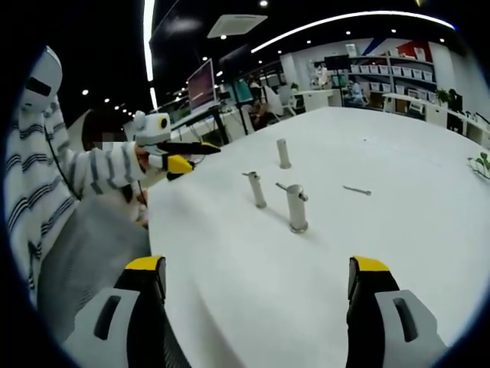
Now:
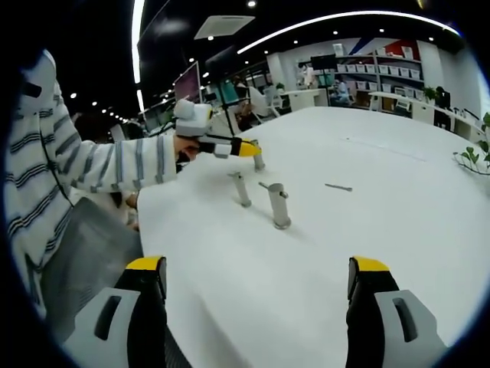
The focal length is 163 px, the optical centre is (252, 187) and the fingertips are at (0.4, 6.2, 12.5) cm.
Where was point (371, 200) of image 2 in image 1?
[388, 204]
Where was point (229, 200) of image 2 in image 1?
[243, 200]
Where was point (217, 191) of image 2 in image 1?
[232, 190]
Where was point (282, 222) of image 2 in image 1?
[298, 226]
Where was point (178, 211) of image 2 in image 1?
[190, 210]
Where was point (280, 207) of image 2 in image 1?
[298, 210]
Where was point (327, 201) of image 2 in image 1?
[345, 205]
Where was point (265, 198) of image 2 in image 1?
[282, 199]
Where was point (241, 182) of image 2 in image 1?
[257, 182]
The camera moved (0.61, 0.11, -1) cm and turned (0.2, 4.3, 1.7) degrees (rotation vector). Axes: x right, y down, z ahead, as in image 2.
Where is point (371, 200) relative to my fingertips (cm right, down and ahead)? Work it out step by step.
Same point in image 1: (388, 204)
Lens distortion: too large to triangulate
Depth: about 21.2 cm
Right of the camera: about 19.2 cm
Down from the camera: about 2.0 cm
Offset = (right, down, depth) - fingertips = (19.2, 2.0, 21.2) - (0.4, 6.2, 12.5) = (18.8, -4.2, 8.7) cm
Between the fingers? no
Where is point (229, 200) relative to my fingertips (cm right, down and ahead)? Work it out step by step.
Same point in image 1: (243, 200)
Lens distortion: small
Without the rotation = (243, 200) rotated by (-0.2, -4.3, -1.7) degrees = (231, 201)
Disparity in x = 231 - 229 = 2 px, too small to triangulate
Depth: about 31.2 cm
Right of the camera = (x - centre x) * depth / focal length = (229 - 252) * 31.2 / 163 = -4.4 cm
Down from the camera = (y - centre y) * depth / focal length = (200 - 187) * 31.2 / 163 = 2.5 cm
Offset = (right, down, depth) - fingertips = (-4.4, 2.5, 31.2) - (0.4, 6.2, 12.5) = (-4.8, -3.7, 18.7) cm
Between the fingers? no
